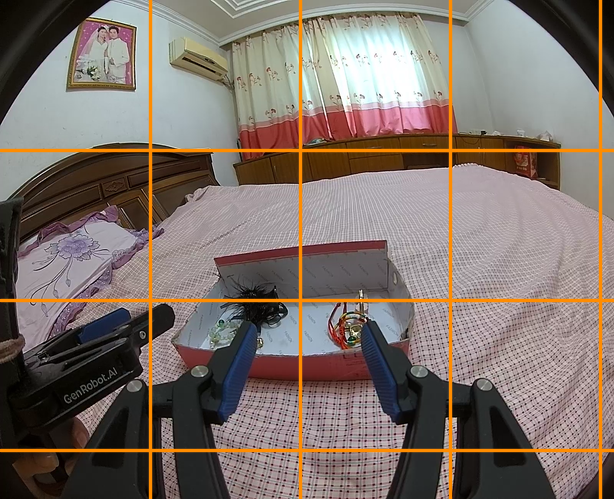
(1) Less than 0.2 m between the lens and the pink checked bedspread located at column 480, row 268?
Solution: no
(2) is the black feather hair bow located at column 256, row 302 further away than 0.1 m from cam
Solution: yes
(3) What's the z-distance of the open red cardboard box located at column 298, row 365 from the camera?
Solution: I'd say 0.206 m.
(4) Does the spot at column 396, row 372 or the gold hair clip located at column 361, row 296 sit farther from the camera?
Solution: The gold hair clip located at column 361, row 296 is further away.
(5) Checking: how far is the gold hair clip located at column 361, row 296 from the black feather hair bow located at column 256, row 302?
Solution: About 0.144 m.
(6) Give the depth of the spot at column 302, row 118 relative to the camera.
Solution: Depth: 2.026 m.
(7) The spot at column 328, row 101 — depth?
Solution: Approximately 1.937 m.
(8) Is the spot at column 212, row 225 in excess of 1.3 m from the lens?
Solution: no
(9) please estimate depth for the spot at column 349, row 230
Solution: Depth: 0.539 m.
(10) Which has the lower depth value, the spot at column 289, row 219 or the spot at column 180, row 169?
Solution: I'd say the spot at column 289, row 219.
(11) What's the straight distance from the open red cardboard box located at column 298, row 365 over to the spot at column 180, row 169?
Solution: Approximately 1.595 m.
